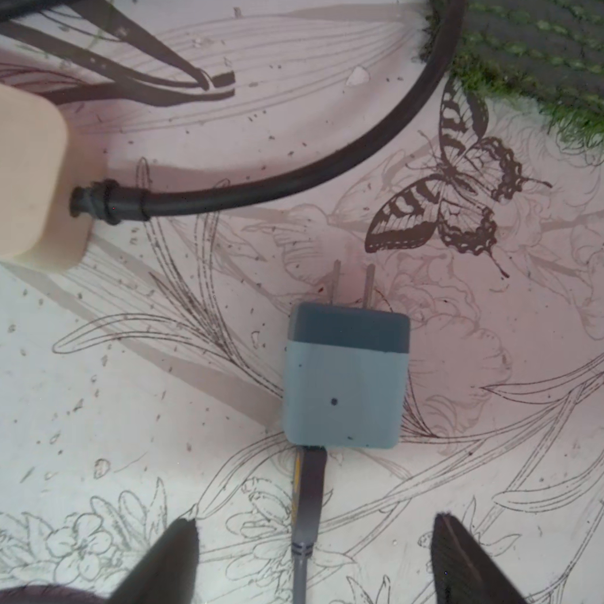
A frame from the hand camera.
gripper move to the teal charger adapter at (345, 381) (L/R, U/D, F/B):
Right 9 millimetres, up 13 millimetres, forward 46 millimetres
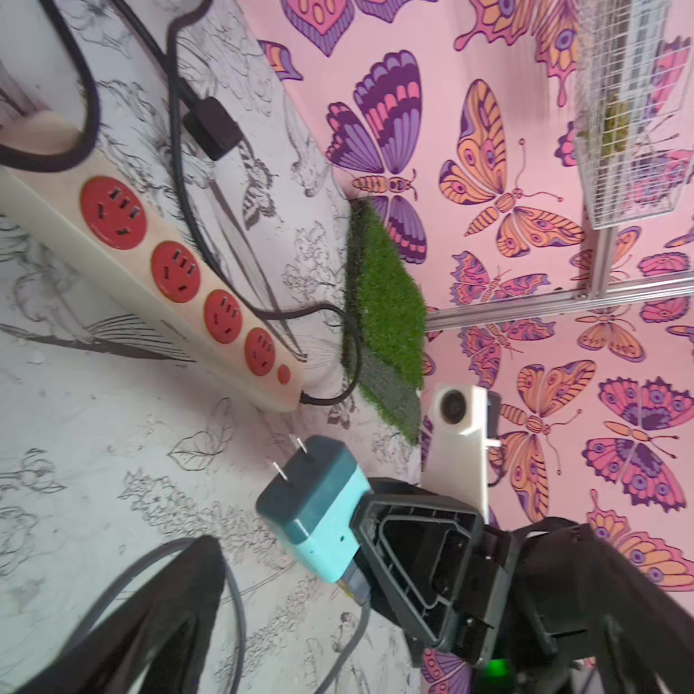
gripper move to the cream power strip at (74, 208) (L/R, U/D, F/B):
Left 167 millimetres, up 55 millimetres, forward 141 millimetres
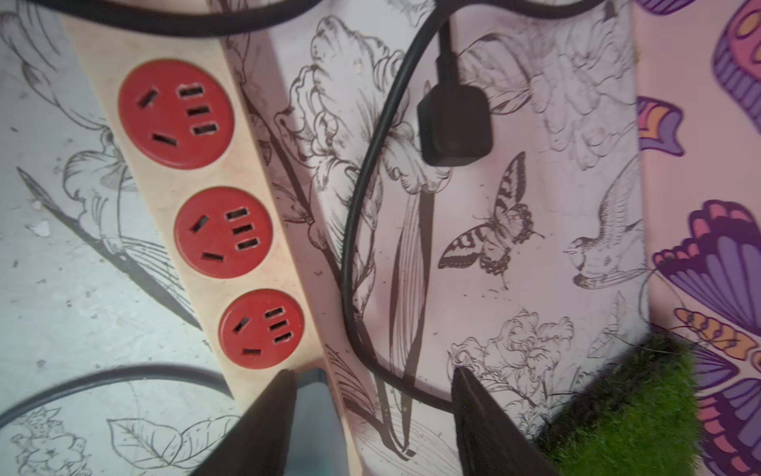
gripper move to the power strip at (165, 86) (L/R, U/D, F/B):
Left 77 millimetres, up 89 millimetres, forward 46 millimetres
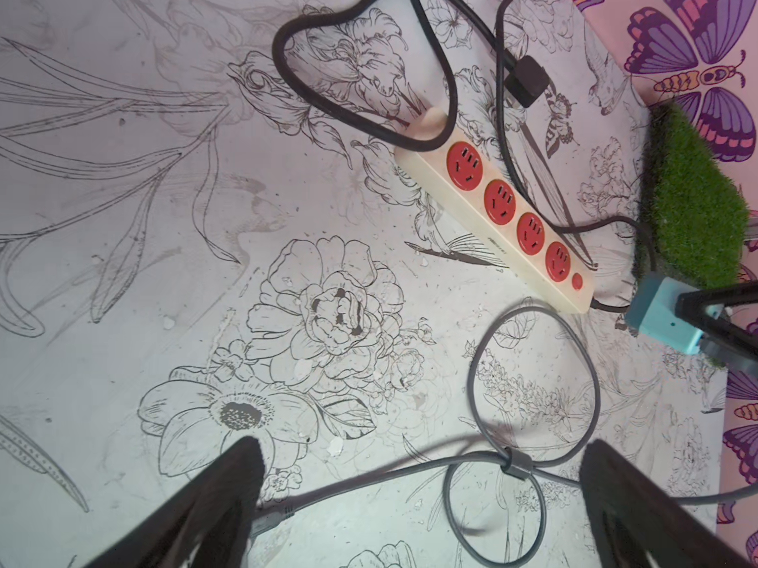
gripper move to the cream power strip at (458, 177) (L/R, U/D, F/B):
Right 26 millimetres, up 29 millimetres, forward 205 millimetres
